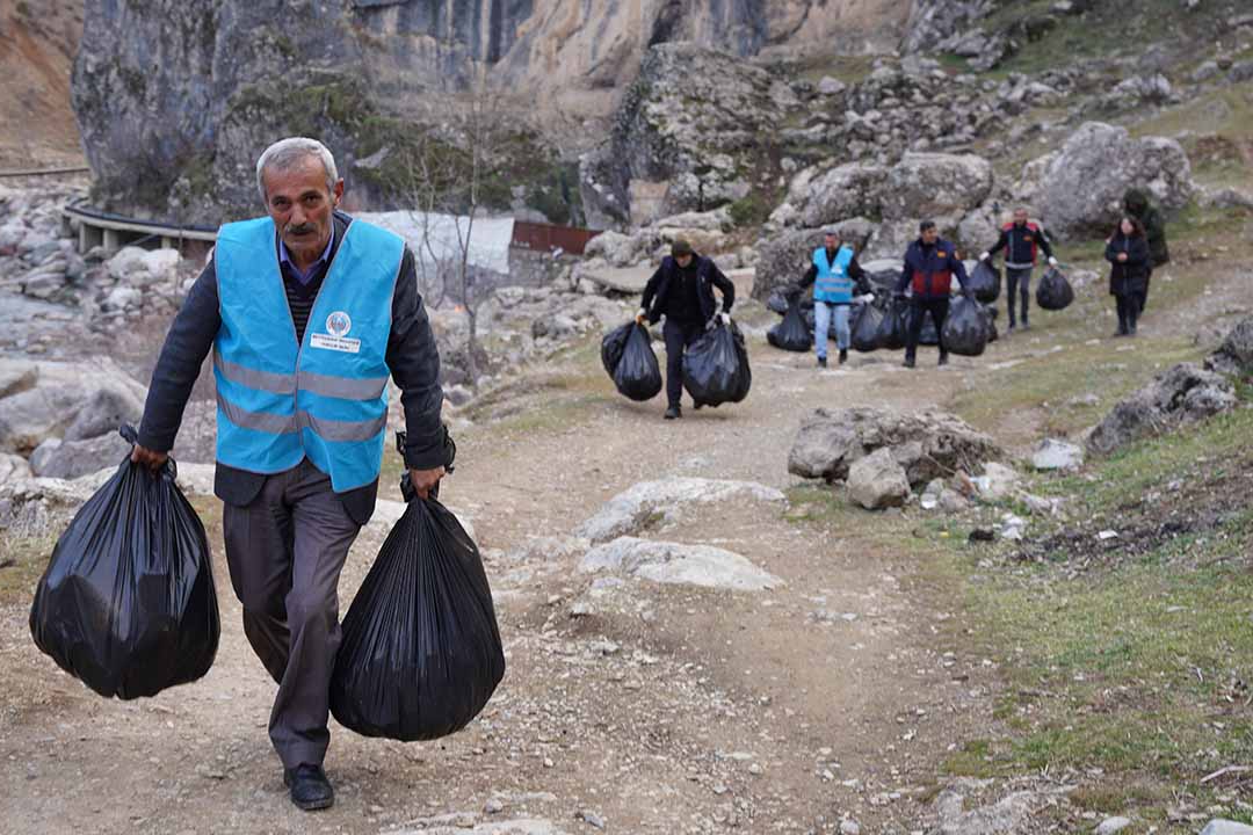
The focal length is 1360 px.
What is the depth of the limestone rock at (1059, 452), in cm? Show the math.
Edges: (1029, 457), (1083, 457)
Real span ≈ 34.2 cm
Span in the image = 1083 - 1029 = 54 px
Distance = focal length * real span / span in the image = 1360 * 34.2 / 54 = 861.3 cm
